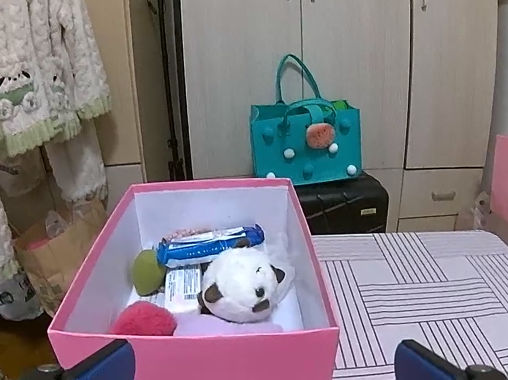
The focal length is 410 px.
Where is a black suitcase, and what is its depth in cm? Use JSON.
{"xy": [347, 204], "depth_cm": 108.9}
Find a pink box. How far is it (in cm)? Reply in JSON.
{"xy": [197, 365], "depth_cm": 26.6}
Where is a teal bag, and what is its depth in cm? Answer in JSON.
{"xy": [306, 142], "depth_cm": 104.0}
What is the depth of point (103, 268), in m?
0.383
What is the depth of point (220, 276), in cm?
37.5
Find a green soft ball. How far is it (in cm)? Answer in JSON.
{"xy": [148, 269], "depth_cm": 45.5}
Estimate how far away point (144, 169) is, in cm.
132.6
